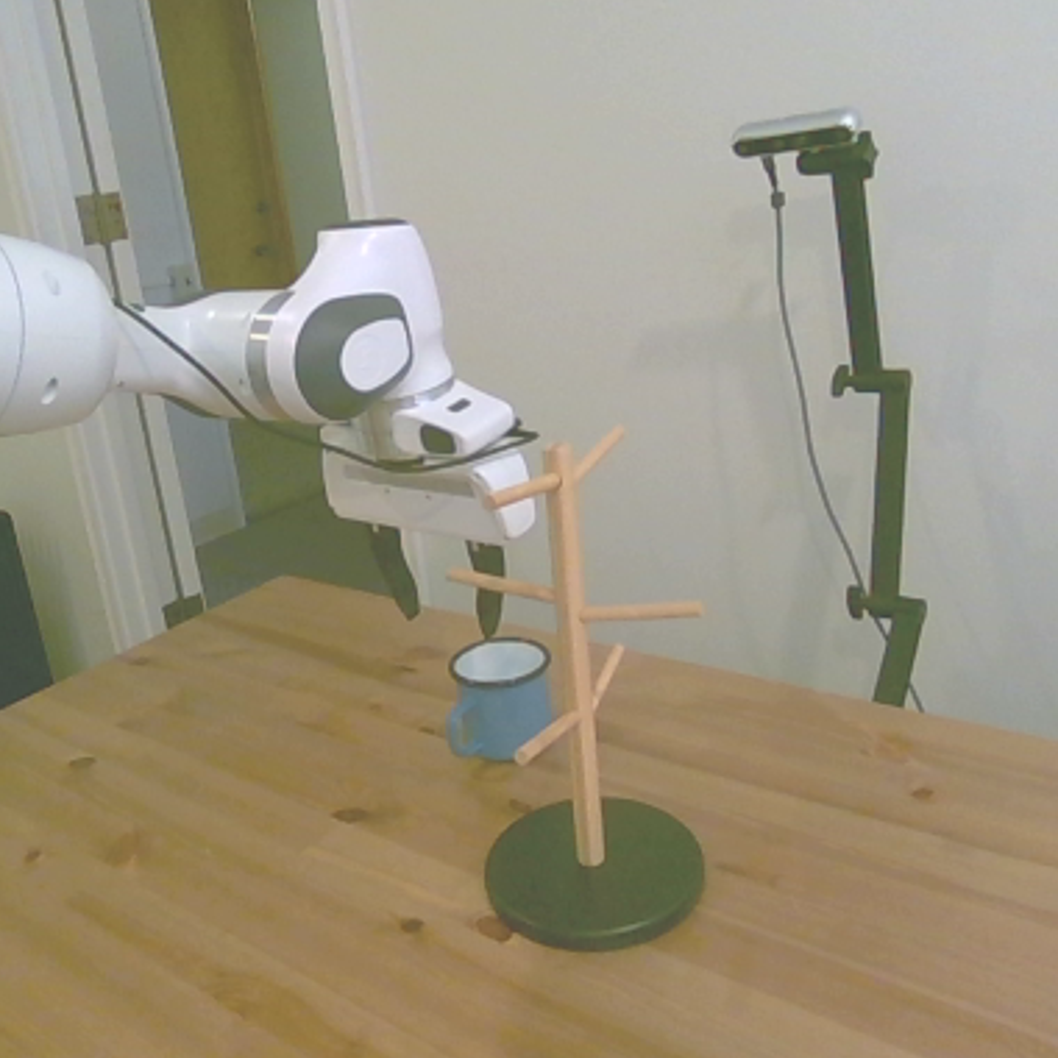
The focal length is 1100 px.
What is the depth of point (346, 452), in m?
0.914
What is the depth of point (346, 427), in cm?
92.4
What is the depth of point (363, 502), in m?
0.927
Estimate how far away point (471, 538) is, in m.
0.872
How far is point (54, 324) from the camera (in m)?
0.558
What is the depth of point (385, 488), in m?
0.902
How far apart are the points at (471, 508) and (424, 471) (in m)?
0.051
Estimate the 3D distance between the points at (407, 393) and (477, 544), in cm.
13.6
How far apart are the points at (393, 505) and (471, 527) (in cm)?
8.0
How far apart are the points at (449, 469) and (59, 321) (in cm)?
35.1
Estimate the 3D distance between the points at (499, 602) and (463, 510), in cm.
9.8
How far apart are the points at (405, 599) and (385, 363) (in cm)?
26.8
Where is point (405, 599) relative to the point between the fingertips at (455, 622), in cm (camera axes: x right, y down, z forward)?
-4.4, -1.7, 1.2
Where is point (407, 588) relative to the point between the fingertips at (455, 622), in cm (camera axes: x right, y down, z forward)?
-4.1, -2.7, 1.1
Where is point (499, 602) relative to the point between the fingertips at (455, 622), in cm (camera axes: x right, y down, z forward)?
3.7, -2.2, -3.8
